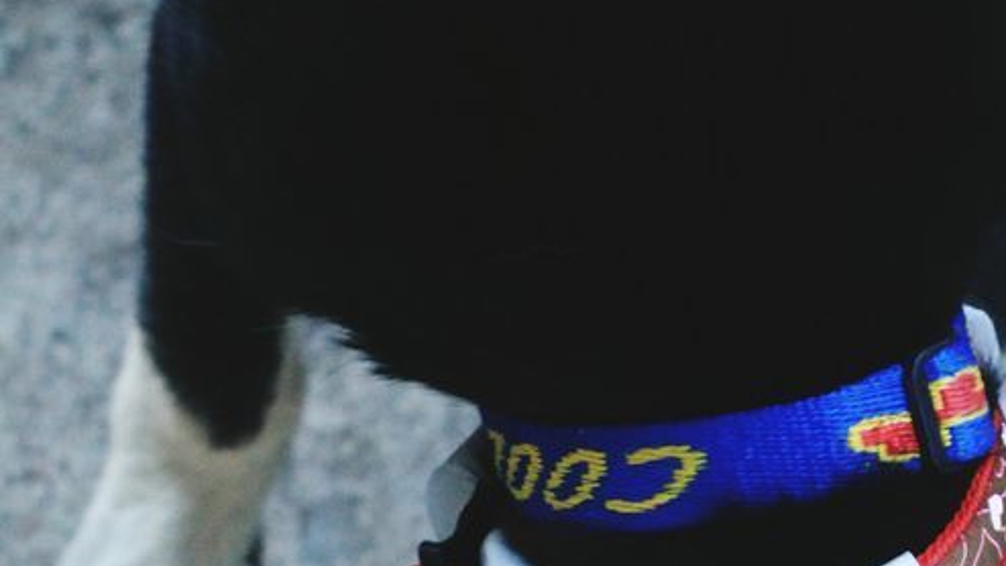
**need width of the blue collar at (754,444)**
Around 1.8 cm, I'd say.

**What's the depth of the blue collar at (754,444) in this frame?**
The blue collar at (754,444) sits about 71.2 cm away.

